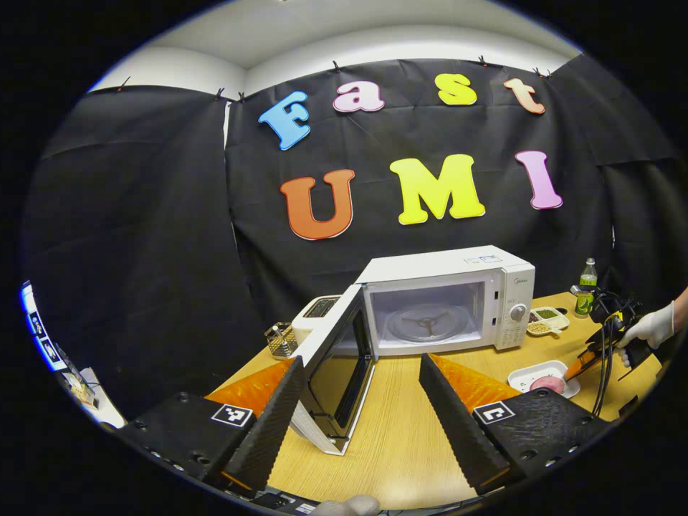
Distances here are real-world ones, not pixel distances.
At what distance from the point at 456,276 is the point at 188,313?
88.3 cm

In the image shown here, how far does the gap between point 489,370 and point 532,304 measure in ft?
1.264

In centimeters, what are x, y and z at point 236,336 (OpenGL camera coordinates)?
(-45.2, -36.2, -82.8)

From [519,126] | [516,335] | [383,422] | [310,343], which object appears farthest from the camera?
[519,126]

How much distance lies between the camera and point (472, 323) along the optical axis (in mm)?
493

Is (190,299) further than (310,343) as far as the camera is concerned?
Yes

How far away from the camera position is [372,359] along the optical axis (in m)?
0.486

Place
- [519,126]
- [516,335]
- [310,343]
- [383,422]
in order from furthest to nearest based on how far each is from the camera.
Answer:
[519,126] > [516,335] > [383,422] > [310,343]

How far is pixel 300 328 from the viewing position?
0.478 meters

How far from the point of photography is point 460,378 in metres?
0.098

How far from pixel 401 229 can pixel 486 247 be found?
316mm

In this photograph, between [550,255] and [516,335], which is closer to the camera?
[516,335]

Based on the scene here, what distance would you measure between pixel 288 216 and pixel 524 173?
3.109 feet

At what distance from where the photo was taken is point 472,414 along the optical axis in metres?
0.062

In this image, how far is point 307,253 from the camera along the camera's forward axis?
85.1 cm

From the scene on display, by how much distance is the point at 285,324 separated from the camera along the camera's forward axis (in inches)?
24.40

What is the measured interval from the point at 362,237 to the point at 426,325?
42.1 centimetres

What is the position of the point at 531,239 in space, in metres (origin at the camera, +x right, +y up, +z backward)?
(0.710, 0.088, -0.659)

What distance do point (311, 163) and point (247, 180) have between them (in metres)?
0.278

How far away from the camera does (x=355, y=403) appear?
1.078 ft

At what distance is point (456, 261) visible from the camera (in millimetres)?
493

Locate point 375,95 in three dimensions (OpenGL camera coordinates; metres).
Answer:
(0.107, 0.760, -0.713)

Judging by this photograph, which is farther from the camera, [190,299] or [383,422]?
[190,299]
